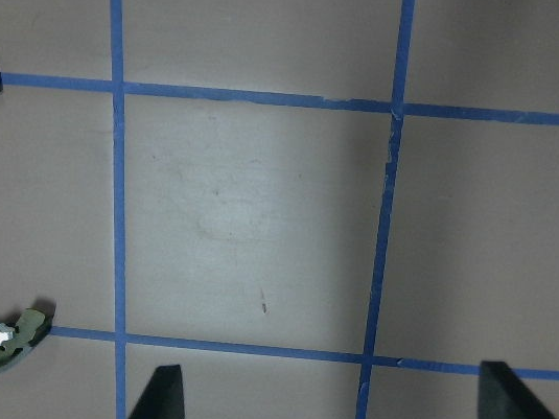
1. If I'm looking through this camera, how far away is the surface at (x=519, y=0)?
The estimated depth of the surface at (x=519, y=0) from the camera is 37.7 cm.
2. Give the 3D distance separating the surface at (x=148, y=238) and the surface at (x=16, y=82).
In the real scene, the surface at (x=148, y=238) and the surface at (x=16, y=82) are separated by 17.6 cm, point to point.
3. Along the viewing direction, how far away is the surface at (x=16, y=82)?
The z-distance from the camera to the surface at (x=16, y=82) is 42.0 cm.
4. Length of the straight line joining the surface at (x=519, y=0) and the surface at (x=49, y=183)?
The vector from the surface at (x=519, y=0) to the surface at (x=49, y=183) has a length of 42.9 cm.
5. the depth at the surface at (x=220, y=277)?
Relative to the camera, the surface at (x=220, y=277) sits at a depth of 45.7 cm.
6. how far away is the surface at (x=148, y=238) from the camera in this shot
Measured from the camera, the surface at (x=148, y=238) is 45.1 cm away.
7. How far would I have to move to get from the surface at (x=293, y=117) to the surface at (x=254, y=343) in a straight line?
The real-world distance between the surface at (x=293, y=117) and the surface at (x=254, y=343) is approximately 22.0 cm.
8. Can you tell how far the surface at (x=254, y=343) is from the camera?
From the viewpoint of this photo, the surface at (x=254, y=343) is 47.3 cm away.
